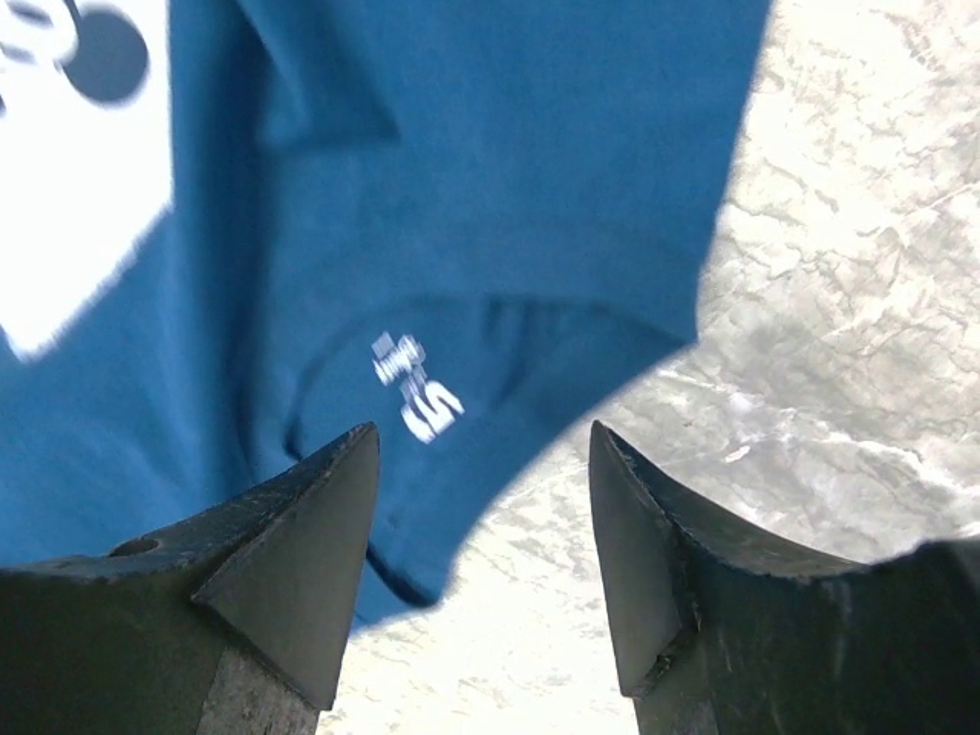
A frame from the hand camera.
Which of left or right would make the claim 'the polished stone at [821, 409] isn't on the gripper's ___' the truth, judging by the camera view?
Left
To push the polished stone at [821, 409] off the nearer of the photo's left and right edges, which side of it do I poke, left or right?
Left
